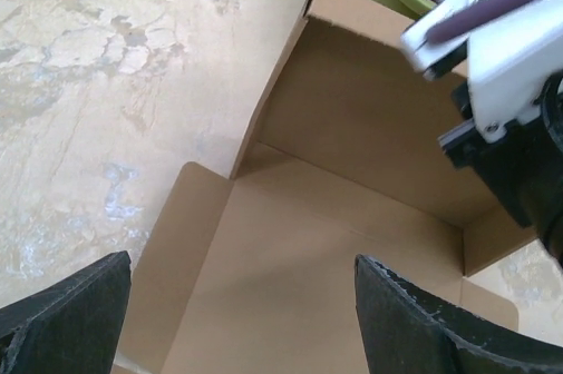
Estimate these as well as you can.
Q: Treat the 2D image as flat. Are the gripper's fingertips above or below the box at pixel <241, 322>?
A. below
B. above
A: B
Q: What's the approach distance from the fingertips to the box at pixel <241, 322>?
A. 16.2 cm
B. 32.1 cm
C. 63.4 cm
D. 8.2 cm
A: D
